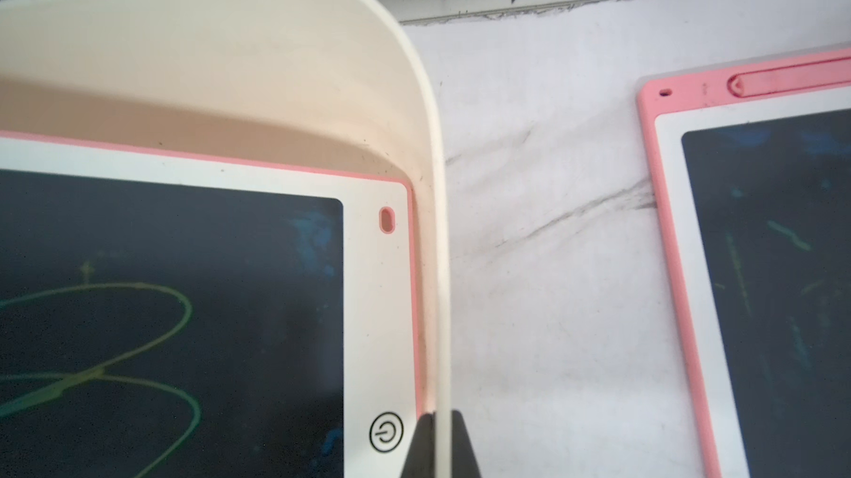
- Move the end effector until it points at the top pink-framed writing tablet seen at 776,143 — how far in each direction, sideways and vertical (cm)?
= 12.6 to the right, 6.7 up
- Along the tool's pointing axis, how far past the tip is the top pink-framed writing tablet seen at 776,143 (cm)?
= 6.2
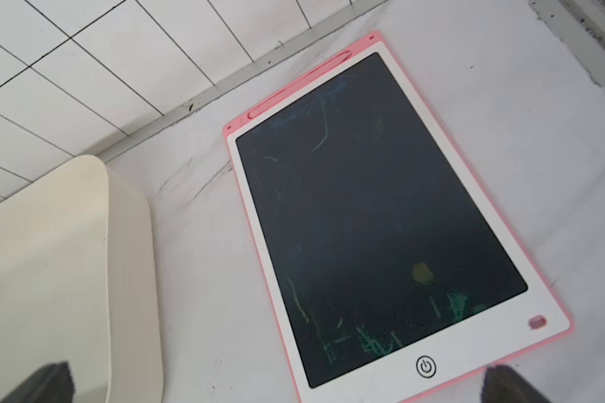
- Along the tool's pointing axis, how far past the tip is the writing tablet seen at 411,295 (cm)?
= 17.0
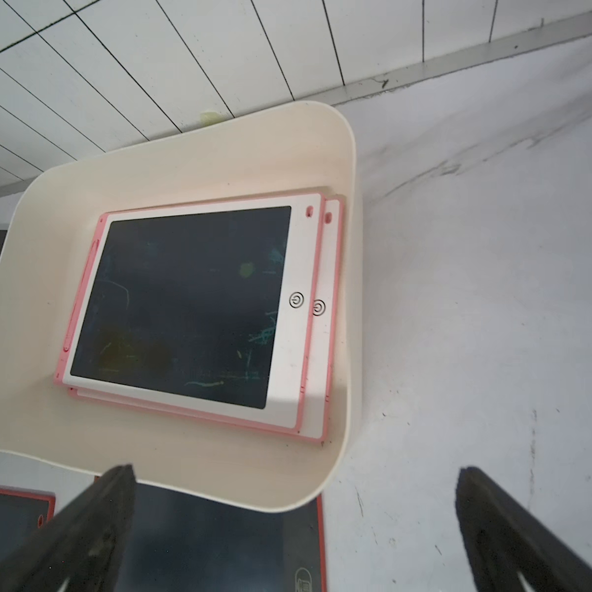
- Along the tool's pointing axis, how far past the tip is the top pink-framed writing tablet seen at 190,325 (cm)?
= 19.7
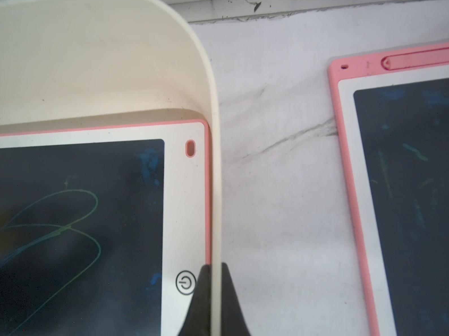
- Along the tool's pointing axis, how far past the tip is the top pink-framed writing tablet seen at 413,98 (cm)?
= 6.3
